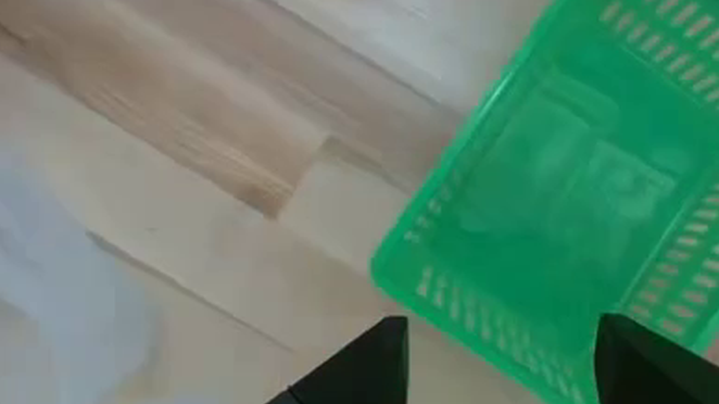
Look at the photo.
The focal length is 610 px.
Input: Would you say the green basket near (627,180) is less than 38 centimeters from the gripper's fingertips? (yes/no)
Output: yes
